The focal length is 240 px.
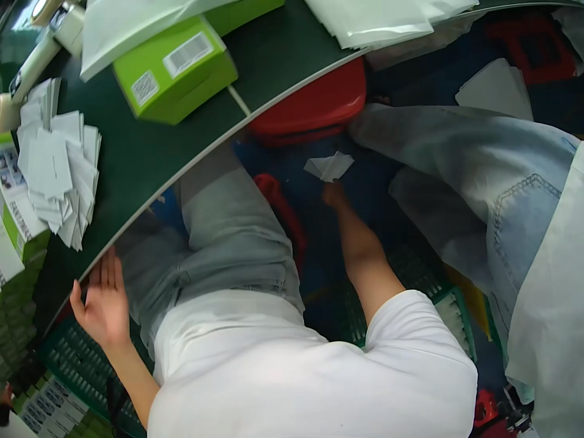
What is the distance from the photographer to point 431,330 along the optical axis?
0.20 metres

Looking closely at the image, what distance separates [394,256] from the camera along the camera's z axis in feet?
3.10

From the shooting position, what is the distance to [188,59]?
0.10 metres

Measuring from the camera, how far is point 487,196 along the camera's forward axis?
23.3cm

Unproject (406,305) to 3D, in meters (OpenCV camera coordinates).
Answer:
(0.134, 0.101, 0.249)

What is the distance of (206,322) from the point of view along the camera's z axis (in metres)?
0.29

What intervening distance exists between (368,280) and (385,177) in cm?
65.5

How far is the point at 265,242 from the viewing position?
0.40 meters

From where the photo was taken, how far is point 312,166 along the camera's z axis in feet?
2.94

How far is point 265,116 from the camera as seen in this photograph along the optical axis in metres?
0.42

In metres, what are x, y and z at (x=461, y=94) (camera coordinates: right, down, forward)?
(0.710, -0.525, 0.731)

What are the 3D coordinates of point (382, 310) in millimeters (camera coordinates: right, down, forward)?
(111, 112, 268)

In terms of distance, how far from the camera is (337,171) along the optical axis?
903 mm
